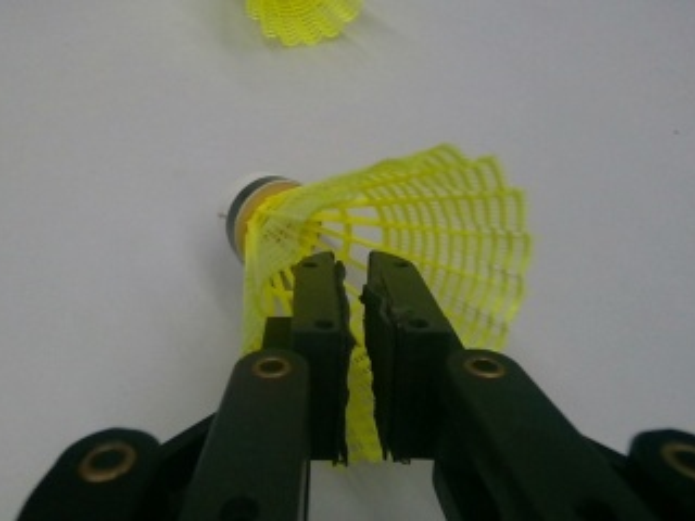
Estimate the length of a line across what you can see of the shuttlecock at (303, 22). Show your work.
Actual size ≈ 4.2 cm
Edge pixels: (259, 22), (348, 22)
Apparent size = 348 − 259 = 89 px
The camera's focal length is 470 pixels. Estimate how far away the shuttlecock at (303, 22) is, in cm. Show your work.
Depth = focal length × actual size / apparent size = 470 × 4.2 / 89 = 22.2 cm
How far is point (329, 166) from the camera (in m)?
0.171
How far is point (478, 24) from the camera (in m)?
0.244
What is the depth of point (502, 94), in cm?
20.9
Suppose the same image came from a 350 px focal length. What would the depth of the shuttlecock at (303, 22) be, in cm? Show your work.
Depth = focal length × actual size / apparent size = 350 × 4.2 / 89 = 16.5 cm
